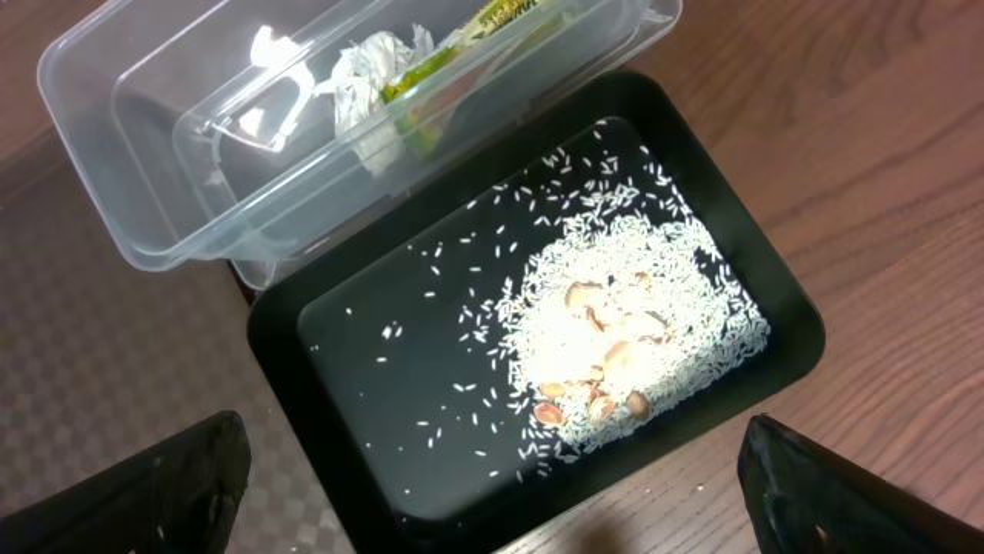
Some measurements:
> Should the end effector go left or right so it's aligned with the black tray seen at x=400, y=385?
Left for the black tray seen at x=400, y=385.
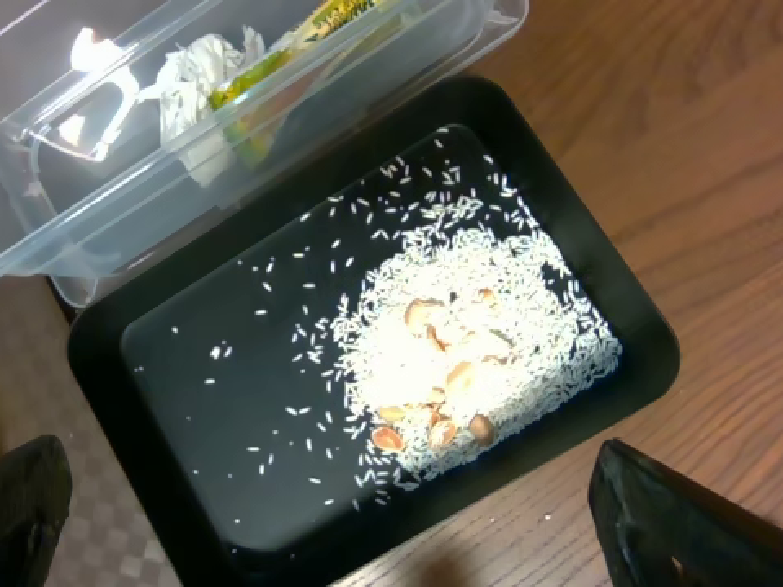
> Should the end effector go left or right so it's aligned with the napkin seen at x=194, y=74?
Left for the napkin seen at x=194, y=74.
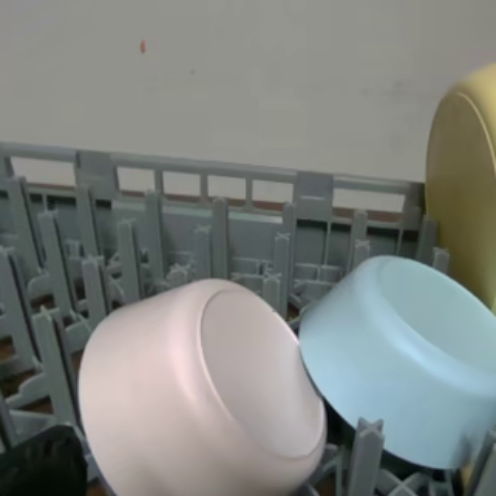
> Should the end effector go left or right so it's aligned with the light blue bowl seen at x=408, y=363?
Right for the light blue bowl seen at x=408, y=363.
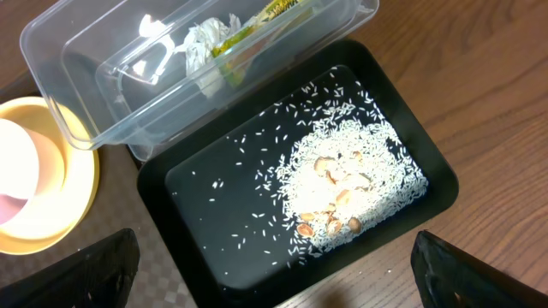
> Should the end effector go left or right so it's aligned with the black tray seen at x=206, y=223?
Left for the black tray seen at x=206, y=223.
